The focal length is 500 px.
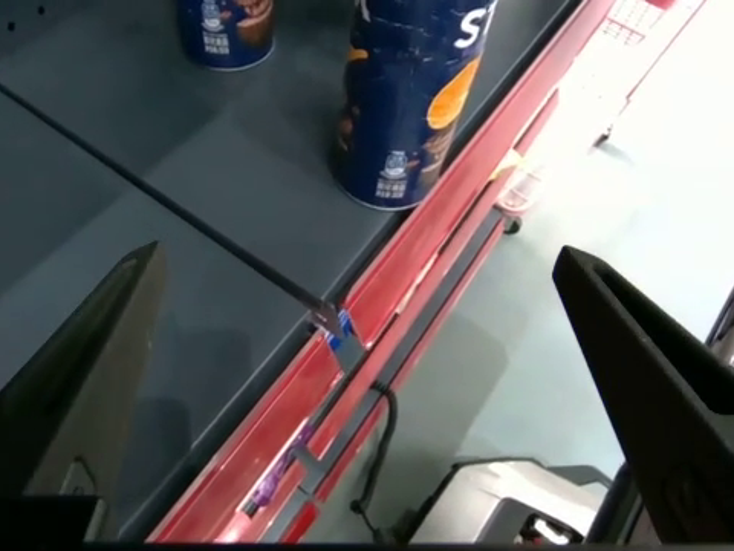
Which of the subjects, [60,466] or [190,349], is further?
[190,349]

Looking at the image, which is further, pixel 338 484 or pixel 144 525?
pixel 338 484

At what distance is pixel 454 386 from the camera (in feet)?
4.130

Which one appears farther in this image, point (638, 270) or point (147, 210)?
point (638, 270)

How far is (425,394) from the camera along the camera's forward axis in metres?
1.231

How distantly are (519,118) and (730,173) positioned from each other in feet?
5.775

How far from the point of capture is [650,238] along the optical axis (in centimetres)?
159.8

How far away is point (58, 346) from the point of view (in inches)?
3.23

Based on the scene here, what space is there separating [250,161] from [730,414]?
279mm

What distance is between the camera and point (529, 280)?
4.763 feet

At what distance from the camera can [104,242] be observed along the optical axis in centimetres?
27.2

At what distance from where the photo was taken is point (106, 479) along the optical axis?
3.32 inches

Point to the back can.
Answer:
[225,28]

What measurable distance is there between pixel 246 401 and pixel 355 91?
0.531 feet

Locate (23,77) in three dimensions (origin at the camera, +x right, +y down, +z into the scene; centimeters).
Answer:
(-23.0, -13.3, 32.5)

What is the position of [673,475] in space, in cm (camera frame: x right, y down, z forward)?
(5.2, 3.4, 9.0)

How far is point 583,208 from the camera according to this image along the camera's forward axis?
1606 millimetres

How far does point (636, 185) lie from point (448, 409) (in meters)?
1.006
